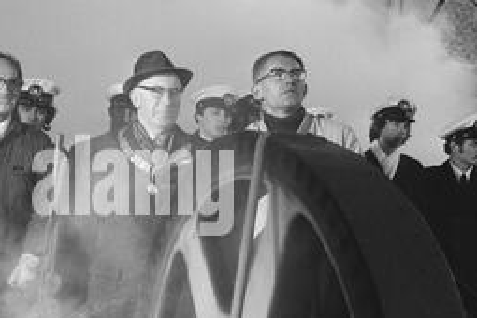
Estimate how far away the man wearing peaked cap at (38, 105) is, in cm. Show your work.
Endpoints: (45, 78), (45, 132)
Actual size ≈ 25.7 cm
Size in pixels = 132 - 78 = 54 px
Focal length ≈ 770 px
Depth = focal length × actual size / size in pixels = 770 × 25.7 / 54 = 366.5 cm
